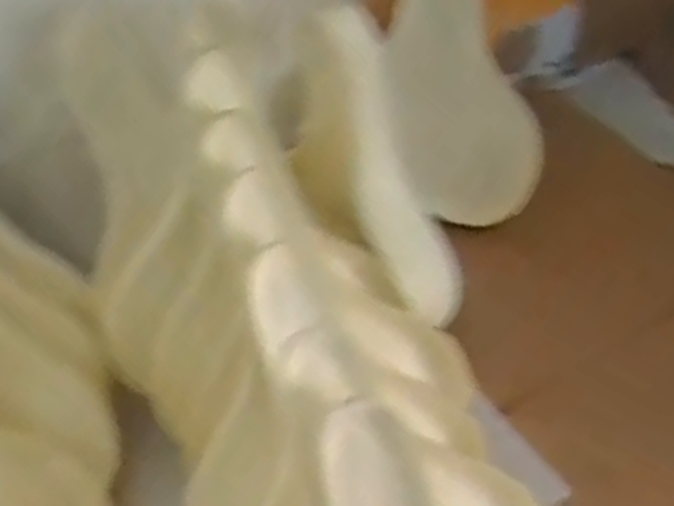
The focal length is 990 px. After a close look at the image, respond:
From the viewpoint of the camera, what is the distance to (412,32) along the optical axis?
788 millimetres

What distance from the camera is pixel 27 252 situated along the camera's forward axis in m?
0.70

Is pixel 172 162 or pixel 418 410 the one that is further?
pixel 172 162

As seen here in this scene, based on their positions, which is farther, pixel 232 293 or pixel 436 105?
pixel 436 105

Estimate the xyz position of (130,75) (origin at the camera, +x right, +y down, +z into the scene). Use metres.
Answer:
(-0.144, -0.123, 0.702)

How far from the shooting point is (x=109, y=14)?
0.68 metres

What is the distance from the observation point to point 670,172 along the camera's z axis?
2.768 feet

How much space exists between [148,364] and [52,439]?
78mm

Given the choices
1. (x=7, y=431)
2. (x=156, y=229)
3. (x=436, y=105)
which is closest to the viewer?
(x=7, y=431)

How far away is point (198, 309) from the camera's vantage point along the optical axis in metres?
0.63

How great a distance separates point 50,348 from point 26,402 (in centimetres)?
5.0

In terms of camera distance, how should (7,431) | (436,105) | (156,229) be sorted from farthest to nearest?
(436,105) → (156,229) → (7,431)

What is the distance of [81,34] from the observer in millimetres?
686

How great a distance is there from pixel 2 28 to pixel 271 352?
30.2cm

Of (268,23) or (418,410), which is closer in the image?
(418,410)

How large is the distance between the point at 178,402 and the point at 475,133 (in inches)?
12.58

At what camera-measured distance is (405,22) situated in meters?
0.79

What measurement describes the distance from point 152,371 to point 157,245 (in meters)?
0.09

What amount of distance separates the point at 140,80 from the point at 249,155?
0.14 metres

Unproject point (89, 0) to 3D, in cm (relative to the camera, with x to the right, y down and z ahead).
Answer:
(-16.5, -16.7, 67.5)

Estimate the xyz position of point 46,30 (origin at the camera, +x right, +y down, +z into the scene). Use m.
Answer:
(-0.196, -0.149, 0.680)

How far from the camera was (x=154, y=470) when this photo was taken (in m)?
0.64

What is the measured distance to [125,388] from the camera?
2.179 feet
